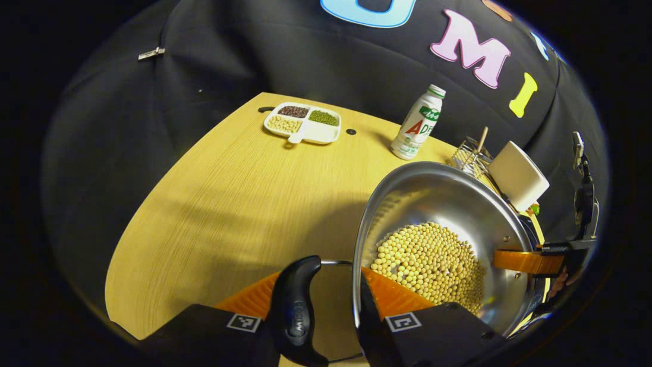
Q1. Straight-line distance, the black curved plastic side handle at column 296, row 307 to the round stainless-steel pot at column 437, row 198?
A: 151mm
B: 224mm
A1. B

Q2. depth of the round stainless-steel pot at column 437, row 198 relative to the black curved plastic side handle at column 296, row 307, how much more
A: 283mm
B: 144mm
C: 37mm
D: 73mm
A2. B

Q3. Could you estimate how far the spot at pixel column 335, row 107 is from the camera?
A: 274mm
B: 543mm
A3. B

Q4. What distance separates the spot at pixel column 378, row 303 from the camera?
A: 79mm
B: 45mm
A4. A

